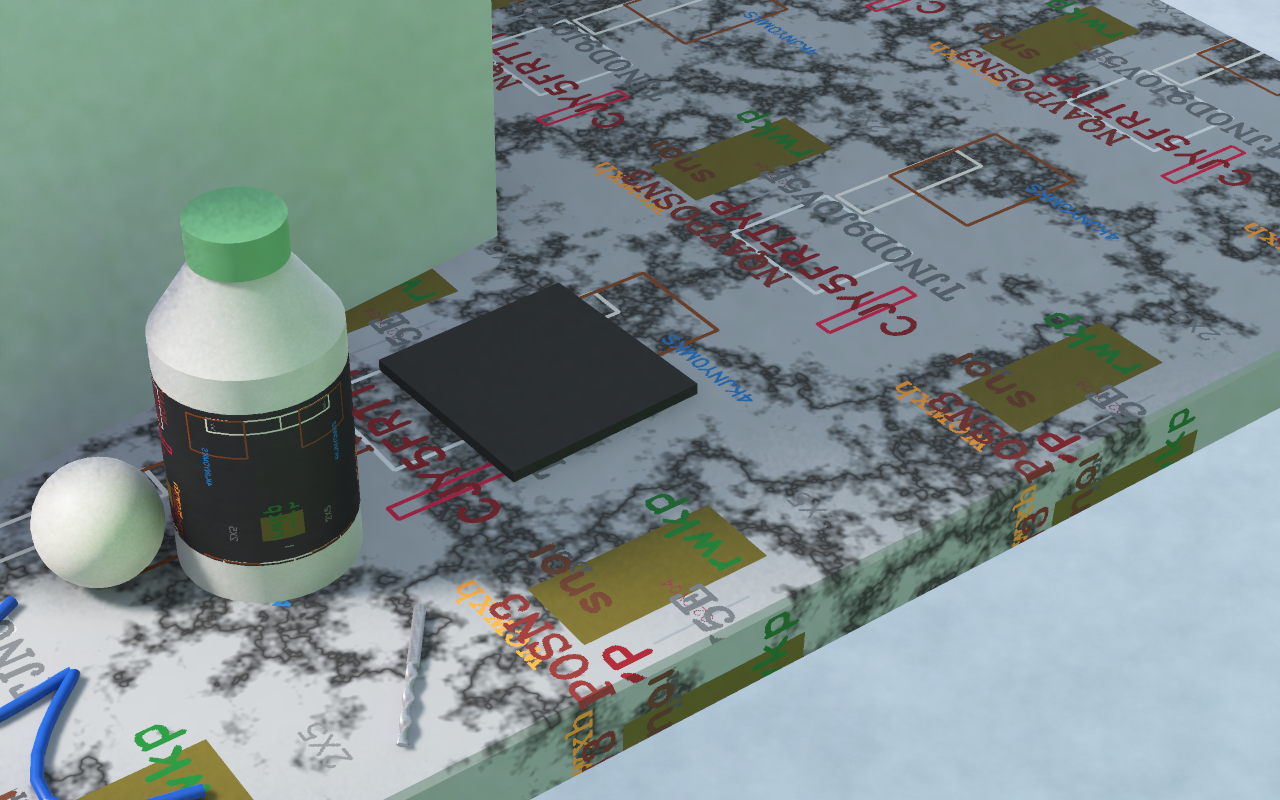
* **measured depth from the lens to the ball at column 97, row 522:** 645 mm.
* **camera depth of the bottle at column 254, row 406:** 622 mm.
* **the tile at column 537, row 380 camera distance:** 752 mm.
